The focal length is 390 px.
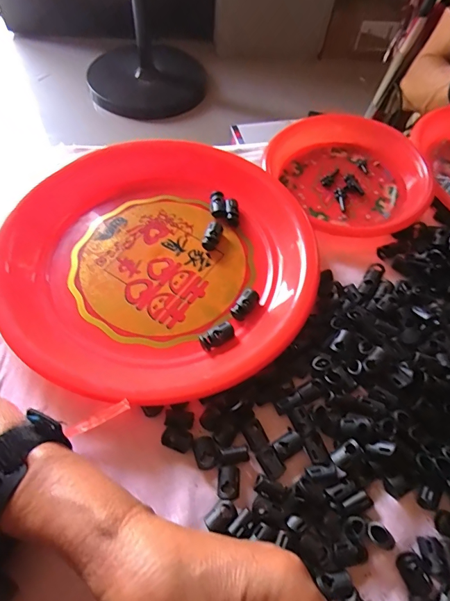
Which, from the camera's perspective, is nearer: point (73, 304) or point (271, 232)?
point (73, 304)

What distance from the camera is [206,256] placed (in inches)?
13.49

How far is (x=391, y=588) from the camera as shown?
0.228m

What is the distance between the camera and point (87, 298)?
1.039 ft

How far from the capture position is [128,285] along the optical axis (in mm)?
321

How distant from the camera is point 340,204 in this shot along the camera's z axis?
0.385 meters

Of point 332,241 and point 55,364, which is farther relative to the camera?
point 332,241

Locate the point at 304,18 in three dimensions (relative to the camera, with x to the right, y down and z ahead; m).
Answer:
(0.269, -0.952, 1.308)

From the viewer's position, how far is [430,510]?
0.252m

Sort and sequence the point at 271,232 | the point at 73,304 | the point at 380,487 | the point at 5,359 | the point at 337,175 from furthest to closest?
1. the point at 337,175
2. the point at 271,232
3. the point at 73,304
4. the point at 5,359
5. the point at 380,487

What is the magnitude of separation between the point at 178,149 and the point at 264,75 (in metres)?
1.244

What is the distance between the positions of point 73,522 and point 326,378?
0.589 ft

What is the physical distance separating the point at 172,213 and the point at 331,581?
304 millimetres

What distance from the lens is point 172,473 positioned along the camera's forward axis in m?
0.256

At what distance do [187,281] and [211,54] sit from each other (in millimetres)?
1455

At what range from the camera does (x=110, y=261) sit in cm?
33.3

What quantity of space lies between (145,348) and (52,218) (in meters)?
0.150

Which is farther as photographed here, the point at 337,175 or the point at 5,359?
the point at 337,175

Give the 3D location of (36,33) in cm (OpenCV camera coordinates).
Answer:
(-71.9, -101.5, 147.4)

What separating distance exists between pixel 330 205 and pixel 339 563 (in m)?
0.299

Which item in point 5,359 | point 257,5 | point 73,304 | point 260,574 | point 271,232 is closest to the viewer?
point 260,574

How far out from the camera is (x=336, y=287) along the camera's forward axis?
0.329 meters

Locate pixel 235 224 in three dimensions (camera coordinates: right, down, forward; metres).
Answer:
(0.010, -0.071, 0.363)
